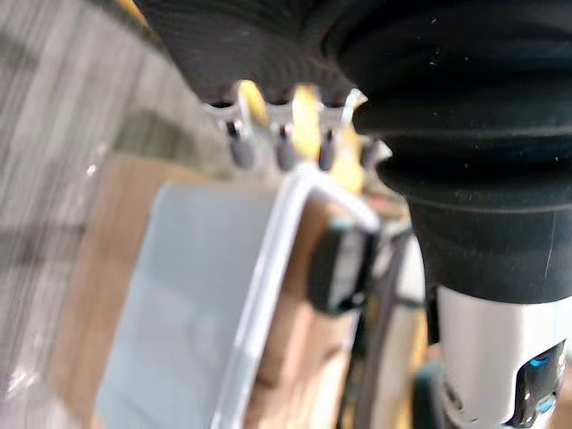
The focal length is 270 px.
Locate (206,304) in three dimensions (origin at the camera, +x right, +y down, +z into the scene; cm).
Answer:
(-12.1, 11.4, 37.5)

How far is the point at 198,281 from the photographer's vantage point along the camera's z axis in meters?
0.393

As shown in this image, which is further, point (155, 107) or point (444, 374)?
point (155, 107)

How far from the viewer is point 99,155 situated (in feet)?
1.935

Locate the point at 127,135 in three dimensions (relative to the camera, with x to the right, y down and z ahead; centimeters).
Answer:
(-38.7, -20.2, 63.2)

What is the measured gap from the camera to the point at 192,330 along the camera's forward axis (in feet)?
1.244

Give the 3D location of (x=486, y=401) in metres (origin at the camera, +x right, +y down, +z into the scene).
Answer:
(0.054, 0.051, 0.076)

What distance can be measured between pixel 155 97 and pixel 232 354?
63.8 cm

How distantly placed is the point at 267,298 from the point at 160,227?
0.841 feet

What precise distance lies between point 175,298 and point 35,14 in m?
0.537

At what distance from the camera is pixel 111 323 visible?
1.579 feet

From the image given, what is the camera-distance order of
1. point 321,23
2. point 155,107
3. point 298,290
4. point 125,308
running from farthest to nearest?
1. point 155,107
2. point 125,308
3. point 298,290
4. point 321,23

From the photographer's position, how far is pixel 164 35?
3.08 inches

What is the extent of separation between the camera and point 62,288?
0.576 metres

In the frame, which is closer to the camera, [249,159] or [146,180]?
[249,159]

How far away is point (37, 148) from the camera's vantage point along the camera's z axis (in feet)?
1.632

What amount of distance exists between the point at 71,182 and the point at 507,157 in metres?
0.715

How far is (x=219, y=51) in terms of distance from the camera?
85mm

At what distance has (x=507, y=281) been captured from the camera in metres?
0.062

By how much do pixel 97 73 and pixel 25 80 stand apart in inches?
4.99

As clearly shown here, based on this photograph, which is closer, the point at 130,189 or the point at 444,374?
the point at 444,374

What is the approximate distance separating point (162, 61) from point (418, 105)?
788mm

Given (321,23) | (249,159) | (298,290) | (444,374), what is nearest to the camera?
(321,23)
